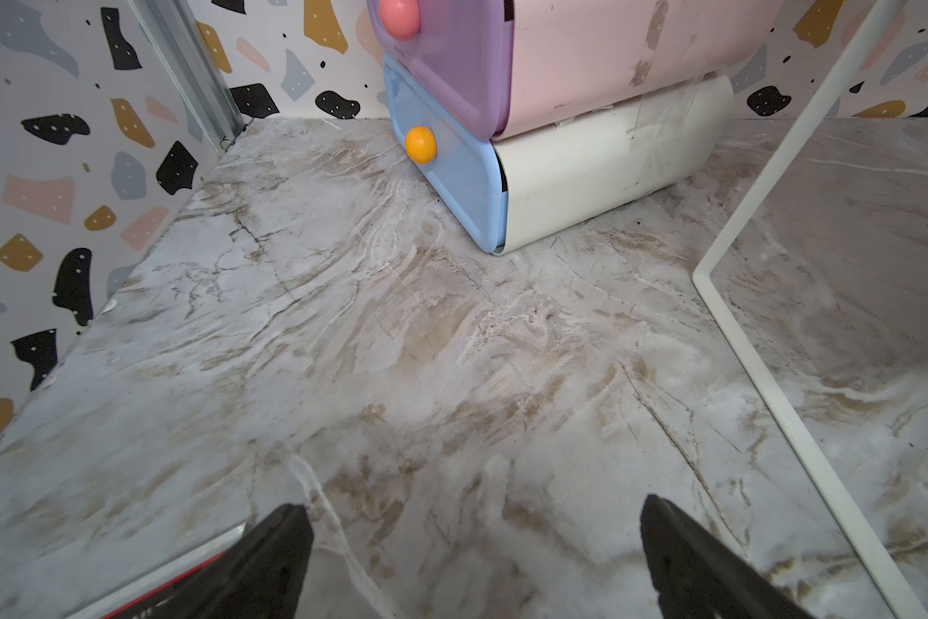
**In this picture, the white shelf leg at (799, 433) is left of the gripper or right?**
right

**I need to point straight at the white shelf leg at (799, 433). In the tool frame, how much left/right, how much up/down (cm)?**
right 16.3 centimetres and down 3.7 centimetres

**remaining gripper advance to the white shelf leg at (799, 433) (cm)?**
7.0 centimetres

